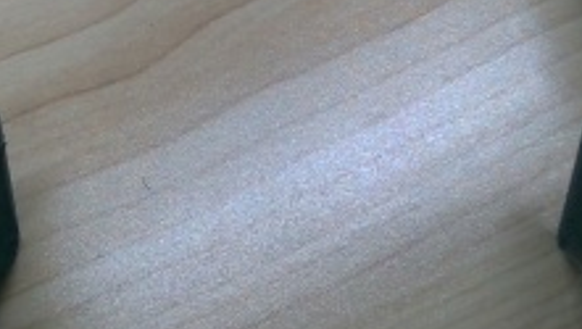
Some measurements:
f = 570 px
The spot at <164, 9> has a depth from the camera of 11.4cm.
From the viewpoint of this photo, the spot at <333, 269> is 9.8cm away.
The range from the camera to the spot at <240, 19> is 11.4cm.
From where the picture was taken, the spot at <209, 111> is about 10.7cm away.
